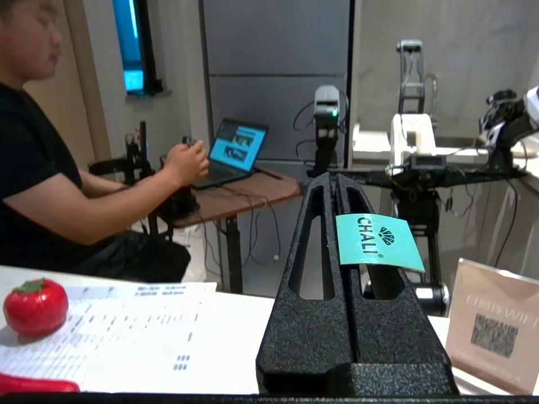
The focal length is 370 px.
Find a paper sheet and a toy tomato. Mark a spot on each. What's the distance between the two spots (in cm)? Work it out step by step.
Paper sheet: pixel (128, 338), depth: about 51.6 cm
Toy tomato: pixel (35, 306), depth: about 50.1 cm
Offset across the image: about 13.2 cm
Depth offset = 51.6 - 50.1 = 1.5 cm
Distance = sqrt(offset across the image^2 + depth offset^2) = sqrt(13.2^2 + 1.5^2) = 13.3 cm
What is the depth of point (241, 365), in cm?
47.2
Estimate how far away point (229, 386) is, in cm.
44.0
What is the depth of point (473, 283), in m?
0.414
